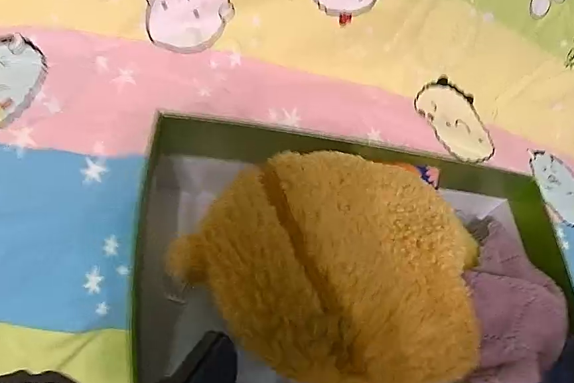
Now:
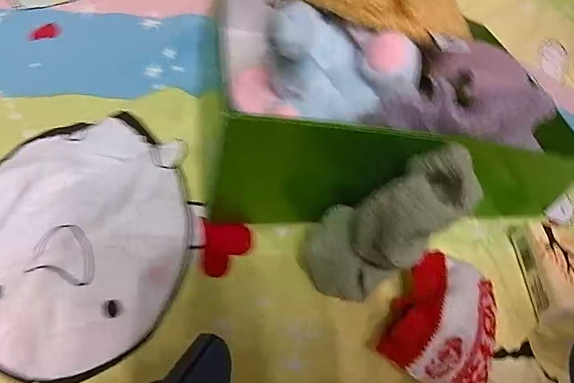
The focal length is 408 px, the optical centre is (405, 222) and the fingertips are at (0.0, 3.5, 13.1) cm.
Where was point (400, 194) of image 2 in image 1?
out of view
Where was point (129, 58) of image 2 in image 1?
[63, 252]
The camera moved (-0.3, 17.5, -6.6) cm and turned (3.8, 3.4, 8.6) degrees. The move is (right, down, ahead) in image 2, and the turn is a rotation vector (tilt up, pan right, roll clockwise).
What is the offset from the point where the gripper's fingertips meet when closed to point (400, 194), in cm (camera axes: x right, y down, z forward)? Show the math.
In image 1: out of view, so can't triangulate
Depth ~ 16.9 cm
Right of the camera = (x - centre x) * depth / focal length = (400 - 405) * 16.9 / 408 = -0.2 cm
Down from the camera = (y - centre y) * depth / focal length = (194 - 222) * 16.9 / 408 = -1.2 cm
Offset = (right, down, depth) - fingertips = (-0.2, -1.2, 16.9) - (0.0, 3.5, 13.1) = (-0.2, -4.7, 3.8) cm
Between the fingers? no
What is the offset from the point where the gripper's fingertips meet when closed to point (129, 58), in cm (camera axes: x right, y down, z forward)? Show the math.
In image 1: (63, 252)
Lens distortion: too large to triangulate
Depth ~ 22.5 cm
Right of the camera ~ -19.7 cm
Down from the camera ~ -11.7 cm
Offset = (right, down, depth) - fingertips = (-19.7, -11.7, 22.5) - (0.0, 3.5, 13.1) = (-19.7, -15.2, 9.4) cm
Between the fingers? no
